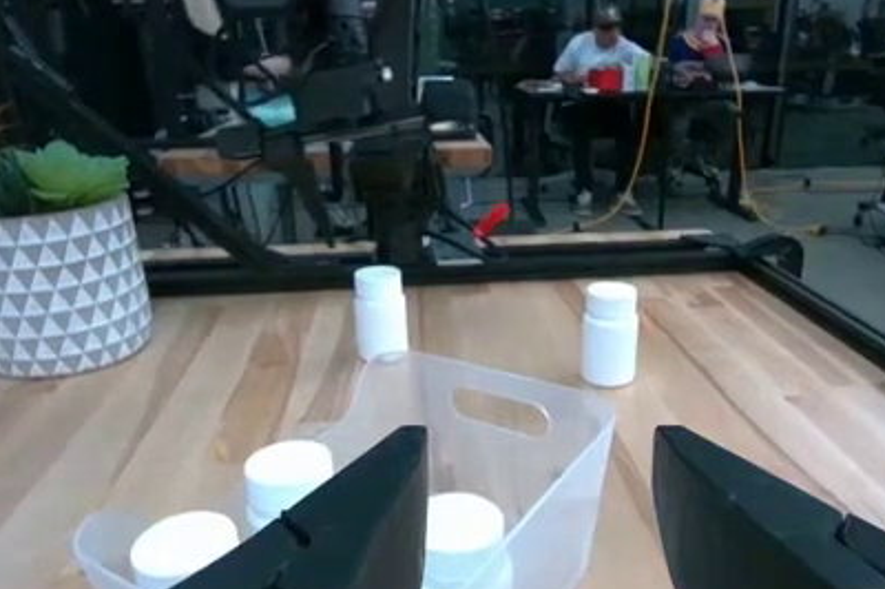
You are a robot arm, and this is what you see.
lateral gap to the bottle at (611, 300): right 8 centimetres
measured fingertip distance to the round white cap at (293, 466): 21 centimetres
the bottle at (611, 300) depth: 51 centimetres
